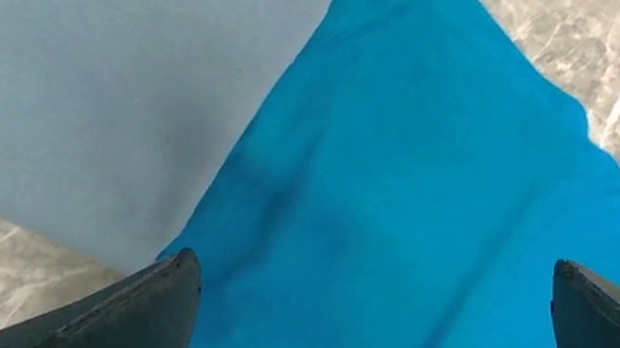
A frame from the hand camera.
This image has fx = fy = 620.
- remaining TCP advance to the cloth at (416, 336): 6.9 cm
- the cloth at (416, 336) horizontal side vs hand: Right
